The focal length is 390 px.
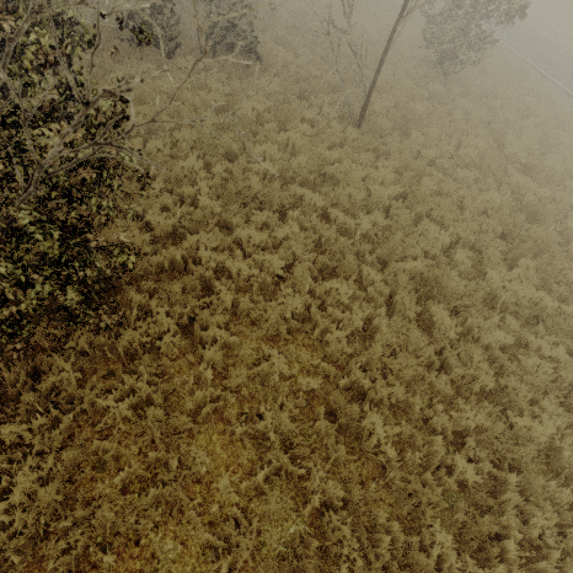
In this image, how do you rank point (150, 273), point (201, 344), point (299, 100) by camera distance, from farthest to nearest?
point (299, 100) > point (150, 273) > point (201, 344)

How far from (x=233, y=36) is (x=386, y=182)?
6.83 meters

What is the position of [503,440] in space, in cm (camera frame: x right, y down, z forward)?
(290, 205, 540)

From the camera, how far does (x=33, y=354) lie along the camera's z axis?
16.6 feet

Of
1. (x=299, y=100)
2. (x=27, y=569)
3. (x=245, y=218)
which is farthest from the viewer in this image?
(x=299, y=100)

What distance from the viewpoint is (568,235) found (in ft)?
32.3

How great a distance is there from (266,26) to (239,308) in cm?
1454

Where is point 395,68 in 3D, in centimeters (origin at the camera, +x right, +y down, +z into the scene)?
(448, -903, 1599)

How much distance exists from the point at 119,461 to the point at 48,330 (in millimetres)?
1982

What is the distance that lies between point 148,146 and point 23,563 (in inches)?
273

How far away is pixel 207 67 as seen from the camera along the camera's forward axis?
11709mm

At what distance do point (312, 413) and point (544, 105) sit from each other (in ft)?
59.3

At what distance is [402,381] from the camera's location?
19.4 feet

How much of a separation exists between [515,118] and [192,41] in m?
12.5

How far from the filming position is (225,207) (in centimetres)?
770

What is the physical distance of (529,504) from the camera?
5.19 meters

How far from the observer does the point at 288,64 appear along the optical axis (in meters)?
14.0

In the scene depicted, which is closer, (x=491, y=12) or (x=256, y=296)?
(x=256, y=296)

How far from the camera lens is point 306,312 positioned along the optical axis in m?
6.47

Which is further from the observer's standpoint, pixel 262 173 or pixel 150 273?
pixel 262 173

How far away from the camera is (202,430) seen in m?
5.04

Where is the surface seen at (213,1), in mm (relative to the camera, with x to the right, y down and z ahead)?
(-2155, -8365, 11188)

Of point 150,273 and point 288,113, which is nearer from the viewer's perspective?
point 150,273
